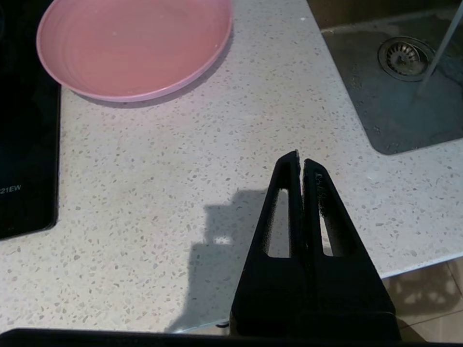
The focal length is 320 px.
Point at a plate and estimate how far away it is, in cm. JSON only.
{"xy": [133, 46], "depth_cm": 33.8}
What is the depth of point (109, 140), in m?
0.286
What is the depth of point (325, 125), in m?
0.296
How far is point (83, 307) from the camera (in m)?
0.230
